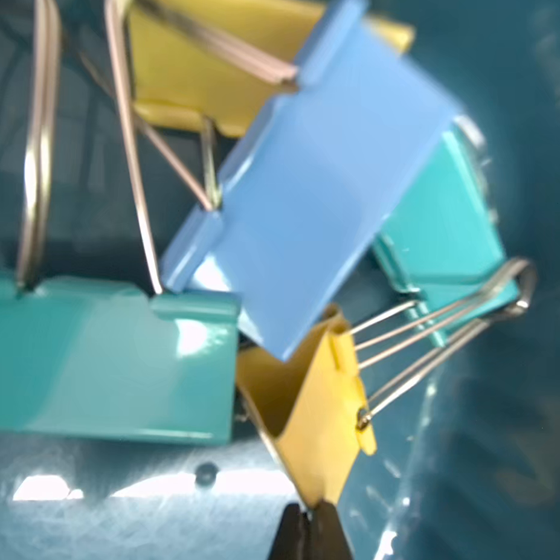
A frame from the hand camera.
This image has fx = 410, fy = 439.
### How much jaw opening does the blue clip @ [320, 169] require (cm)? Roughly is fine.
3cm

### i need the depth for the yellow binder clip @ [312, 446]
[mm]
91mm

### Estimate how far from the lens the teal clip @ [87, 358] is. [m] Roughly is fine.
0.08m

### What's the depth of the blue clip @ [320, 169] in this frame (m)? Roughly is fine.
0.07m

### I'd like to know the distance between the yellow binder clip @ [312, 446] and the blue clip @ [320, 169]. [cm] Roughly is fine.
6cm

